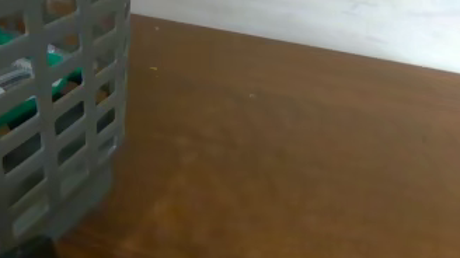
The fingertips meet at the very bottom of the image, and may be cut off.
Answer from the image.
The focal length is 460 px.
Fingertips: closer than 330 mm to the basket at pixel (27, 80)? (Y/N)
Y
